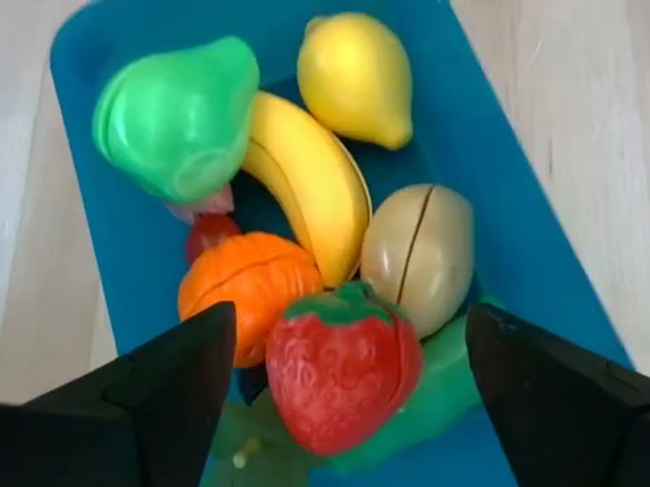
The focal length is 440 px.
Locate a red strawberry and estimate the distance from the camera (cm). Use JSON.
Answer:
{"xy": [340, 368], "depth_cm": 10.9}

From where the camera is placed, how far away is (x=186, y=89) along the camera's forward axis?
0.436 ft

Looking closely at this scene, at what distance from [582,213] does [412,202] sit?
0.080 m

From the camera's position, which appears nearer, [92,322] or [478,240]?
[478,240]

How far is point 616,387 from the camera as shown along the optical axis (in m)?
0.065

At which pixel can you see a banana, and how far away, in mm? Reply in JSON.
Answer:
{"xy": [308, 176], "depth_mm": 158}

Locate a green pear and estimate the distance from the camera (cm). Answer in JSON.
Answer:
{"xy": [178, 121], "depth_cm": 13.2}

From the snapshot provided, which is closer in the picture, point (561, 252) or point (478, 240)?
point (561, 252)

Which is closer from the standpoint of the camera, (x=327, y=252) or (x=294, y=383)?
(x=294, y=383)

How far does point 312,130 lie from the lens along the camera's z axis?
163 mm

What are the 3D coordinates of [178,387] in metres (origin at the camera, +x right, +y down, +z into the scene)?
(-0.024, 0.023, 0.070)

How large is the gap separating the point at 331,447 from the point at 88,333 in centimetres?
13.6

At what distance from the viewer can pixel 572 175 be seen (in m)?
0.179

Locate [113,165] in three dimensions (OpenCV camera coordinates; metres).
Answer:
(-0.069, -0.025, 0.141)

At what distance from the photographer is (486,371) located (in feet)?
0.310

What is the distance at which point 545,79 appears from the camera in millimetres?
190

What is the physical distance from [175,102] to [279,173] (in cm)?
4.6

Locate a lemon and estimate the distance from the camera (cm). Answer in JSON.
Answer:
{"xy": [354, 77], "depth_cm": 15.7}

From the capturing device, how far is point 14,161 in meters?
0.221

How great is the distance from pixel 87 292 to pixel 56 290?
1.7cm

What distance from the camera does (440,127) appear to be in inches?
6.38
